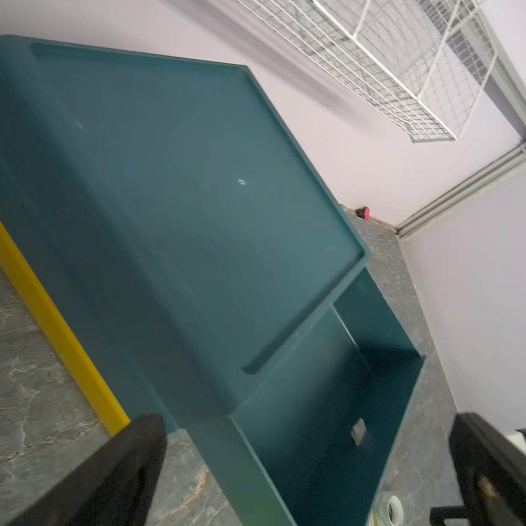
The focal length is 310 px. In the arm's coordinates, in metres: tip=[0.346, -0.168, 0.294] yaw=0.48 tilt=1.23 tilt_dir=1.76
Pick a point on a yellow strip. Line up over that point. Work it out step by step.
Yellow strip: pixel (52, 318)
Going straight down, the gripper lands at: (219, 450)
Error right in the image ~ -0.083 m
Error up in the image ~ 0.094 m
Image right, in the arm's axes = (cos(yaw), sin(yaw)) = (cos(0.48), sin(0.48)) = (0.887, 0.462)
Image up, in the arm's axes = (-sin(yaw), cos(yaw)) = (-0.462, 0.887)
Move = error right * image right + error up * image up = -0.083 * (0.887, 0.462) + 0.094 * (-0.462, 0.887) = (-0.117, 0.045) m
Goal = tip + move = (0.346, -0.168) + (-0.117, 0.045) = (0.229, -0.123) m
Distance to move = sqrt((-0.117)**2 + 0.045**2) = 0.125 m
Lined up already (within 0.02 m)? 0.125 >= 0.02, so no
